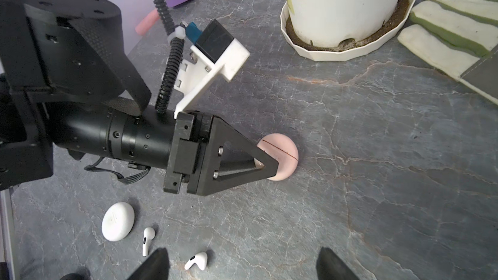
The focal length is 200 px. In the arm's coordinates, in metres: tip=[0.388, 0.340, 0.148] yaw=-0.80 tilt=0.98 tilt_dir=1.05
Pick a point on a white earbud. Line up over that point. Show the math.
White earbud: at (199, 259)
Where the gripper would land: (291, 254)
Error right in the picture ≈ -0.100 m
Error up in the picture ≈ -0.004 m
Picture right, in the arm's axes = (cos(yaw), sin(yaw)) = (cos(-0.80), sin(-0.80)) = (0.697, -0.717)
Picture up, in the arm's axes = (-sin(yaw), cos(yaw)) = (0.717, 0.697)
Move = error right × picture right + error up × picture up = -0.100 × (0.697, -0.717) + (-0.004) × (0.717, 0.697) = (-0.073, 0.069) m
New position = tip + move = (0.388, 0.340) + (-0.073, 0.069) = (0.315, 0.409) m
Length of the move = √((-0.073)² + 0.069²) = 0.100 m
Lined up already (within 0.02 m)? 0.100 ≥ 0.02, so no
